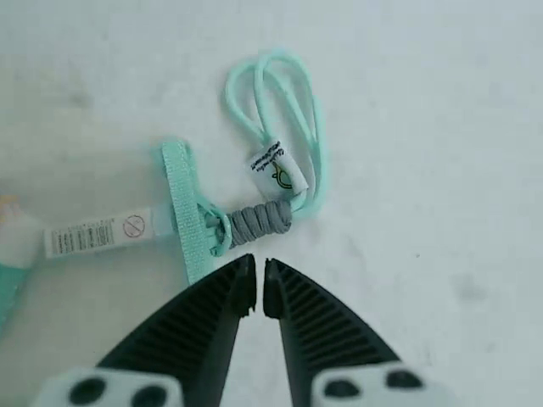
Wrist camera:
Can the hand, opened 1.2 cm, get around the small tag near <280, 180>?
Nope.
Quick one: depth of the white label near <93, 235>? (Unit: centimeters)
Around 20.0 cm.
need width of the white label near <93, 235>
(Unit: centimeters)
Around 1.6 cm.
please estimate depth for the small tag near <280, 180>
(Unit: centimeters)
Around 21.2 cm.
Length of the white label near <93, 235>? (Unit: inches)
Around 2.1 in.
